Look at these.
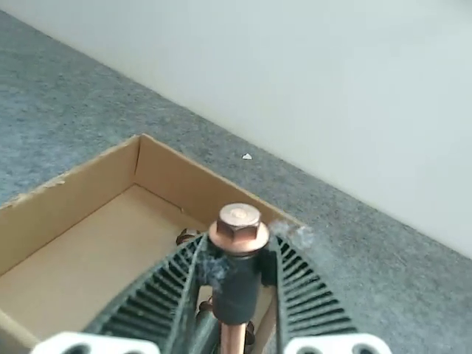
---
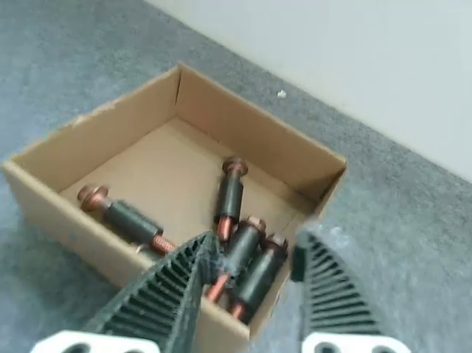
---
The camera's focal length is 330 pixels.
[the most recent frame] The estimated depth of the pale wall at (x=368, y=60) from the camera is 13.2 in.
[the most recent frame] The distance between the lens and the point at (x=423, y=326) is 9.0 in.
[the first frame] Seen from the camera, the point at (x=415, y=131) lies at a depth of 12.4 in.
